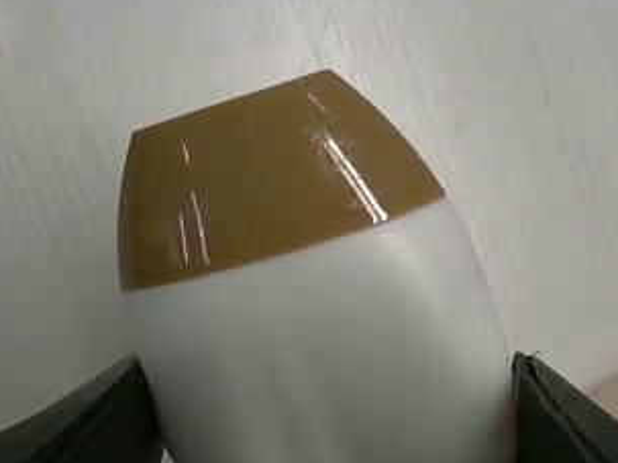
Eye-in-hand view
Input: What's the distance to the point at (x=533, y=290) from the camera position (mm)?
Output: 337 mm
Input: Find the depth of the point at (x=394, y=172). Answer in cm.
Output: 12.8 cm
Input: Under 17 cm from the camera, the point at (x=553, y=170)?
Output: No
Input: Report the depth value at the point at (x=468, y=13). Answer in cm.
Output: 33.3 cm
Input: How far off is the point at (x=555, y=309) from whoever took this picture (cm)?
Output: 33.9 cm
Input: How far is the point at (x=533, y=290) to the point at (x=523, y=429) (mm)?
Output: 217 mm
